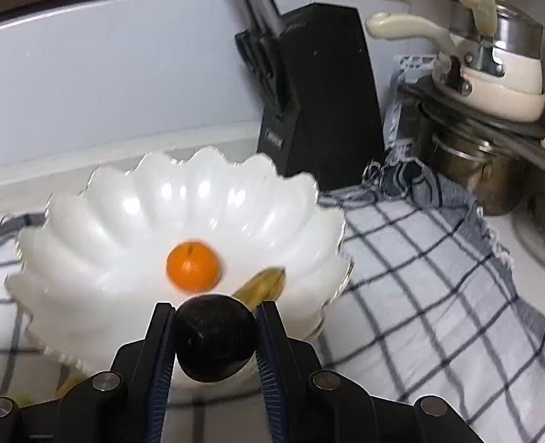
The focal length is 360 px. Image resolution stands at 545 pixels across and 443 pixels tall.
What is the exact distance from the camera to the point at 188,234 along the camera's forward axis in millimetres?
374

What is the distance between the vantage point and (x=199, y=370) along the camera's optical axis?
0.111m

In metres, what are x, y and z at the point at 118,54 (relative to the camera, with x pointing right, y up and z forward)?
(-0.180, 0.204, 0.374)

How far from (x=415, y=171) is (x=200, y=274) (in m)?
0.305

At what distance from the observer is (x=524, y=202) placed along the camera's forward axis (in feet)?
1.555

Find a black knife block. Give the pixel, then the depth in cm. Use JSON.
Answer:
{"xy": [317, 90], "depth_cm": 37.2}

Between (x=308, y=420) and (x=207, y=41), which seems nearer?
(x=308, y=420)

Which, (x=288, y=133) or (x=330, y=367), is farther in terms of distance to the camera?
(x=288, y=133)

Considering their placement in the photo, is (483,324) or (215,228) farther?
(215,228)

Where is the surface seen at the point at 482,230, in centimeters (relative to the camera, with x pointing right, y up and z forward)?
(26.6, -1.2, 40.0)

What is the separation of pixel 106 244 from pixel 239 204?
14.6 cm

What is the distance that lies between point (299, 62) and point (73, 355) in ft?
1.083

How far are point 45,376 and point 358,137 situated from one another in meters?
0.421

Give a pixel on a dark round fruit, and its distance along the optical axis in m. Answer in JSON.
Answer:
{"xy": [213, 337], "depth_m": 0.109}

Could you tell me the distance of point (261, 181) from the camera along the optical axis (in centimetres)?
37.8

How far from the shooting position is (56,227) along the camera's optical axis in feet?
1.002

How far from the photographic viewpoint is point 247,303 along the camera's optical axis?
27.4 centimetres

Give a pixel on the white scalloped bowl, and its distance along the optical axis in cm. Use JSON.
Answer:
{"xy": [115, 237], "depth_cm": 35.4}

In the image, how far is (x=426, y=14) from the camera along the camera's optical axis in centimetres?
49.2

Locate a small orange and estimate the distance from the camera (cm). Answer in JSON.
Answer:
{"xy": [192, 264], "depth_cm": 29.4}

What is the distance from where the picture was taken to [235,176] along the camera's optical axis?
0.387 m
